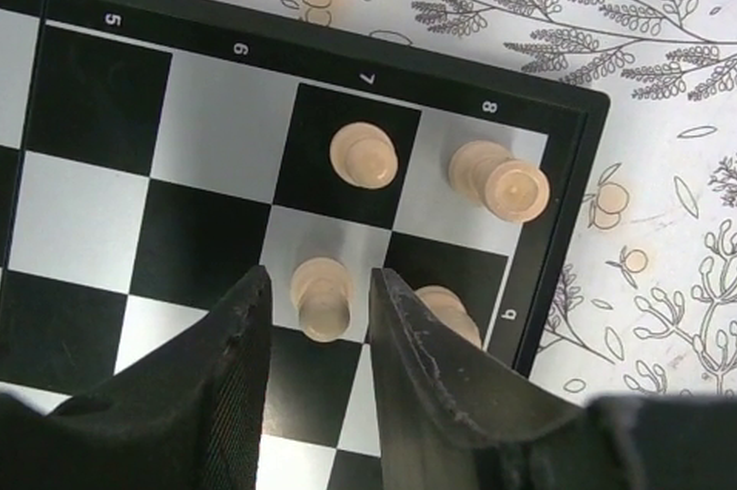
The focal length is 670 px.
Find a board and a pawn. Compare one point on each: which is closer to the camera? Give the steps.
Board: pixel (31, 133), depth ≈ 16.6 cm
Pawn: pixel (498, 179), depth ≈ 13.9 cm
Compare the depths: 13.9 < 16.6
Closer to the camera: pawn
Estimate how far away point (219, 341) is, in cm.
9.8
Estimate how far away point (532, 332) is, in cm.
17.9
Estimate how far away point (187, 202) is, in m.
0.170
